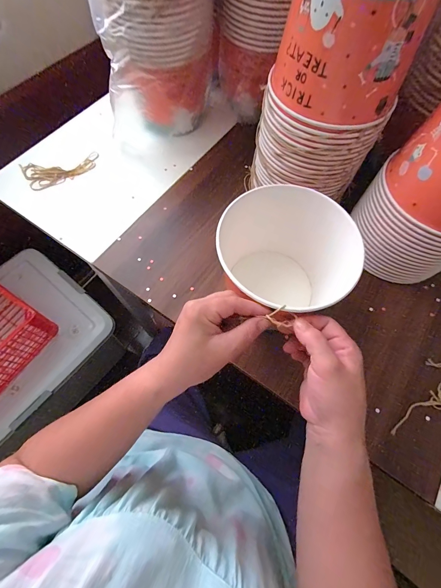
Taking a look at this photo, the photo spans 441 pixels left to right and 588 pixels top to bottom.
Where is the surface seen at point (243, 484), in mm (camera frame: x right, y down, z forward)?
(36, 295, 422)

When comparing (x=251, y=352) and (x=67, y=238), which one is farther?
(x=251, y=352)

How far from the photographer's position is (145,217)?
1.583 ft

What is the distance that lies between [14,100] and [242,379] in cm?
90.6

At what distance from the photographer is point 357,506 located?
23.4 centimetres

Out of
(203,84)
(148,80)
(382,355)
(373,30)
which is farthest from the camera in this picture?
(203,84)

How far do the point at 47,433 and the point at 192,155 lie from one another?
51.6cm

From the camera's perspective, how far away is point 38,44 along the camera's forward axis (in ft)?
2.563

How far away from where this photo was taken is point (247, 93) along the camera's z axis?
0.519m

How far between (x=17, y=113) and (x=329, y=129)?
81.2 cm

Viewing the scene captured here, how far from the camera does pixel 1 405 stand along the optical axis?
731 millimetres

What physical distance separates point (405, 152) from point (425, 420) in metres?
0.342

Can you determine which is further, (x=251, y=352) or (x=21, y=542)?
(x=251, y=352)

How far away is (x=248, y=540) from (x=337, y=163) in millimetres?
476

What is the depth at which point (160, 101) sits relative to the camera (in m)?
0.469

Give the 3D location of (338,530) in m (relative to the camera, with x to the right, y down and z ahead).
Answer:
(0.105, 0.211, 0.243)

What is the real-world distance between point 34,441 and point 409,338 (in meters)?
0.498

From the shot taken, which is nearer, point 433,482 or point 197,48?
point 433,482

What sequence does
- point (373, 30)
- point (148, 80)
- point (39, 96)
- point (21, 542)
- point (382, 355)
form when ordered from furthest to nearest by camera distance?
point (39, 96) → point (148, 80) → point (382, 355) → point (373, 30) → point (21, 542)

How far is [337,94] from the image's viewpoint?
11.90 inches

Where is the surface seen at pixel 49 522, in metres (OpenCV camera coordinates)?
(-0.146, 0.196, 0.234)

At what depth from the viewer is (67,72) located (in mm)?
739

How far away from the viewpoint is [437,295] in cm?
43.6
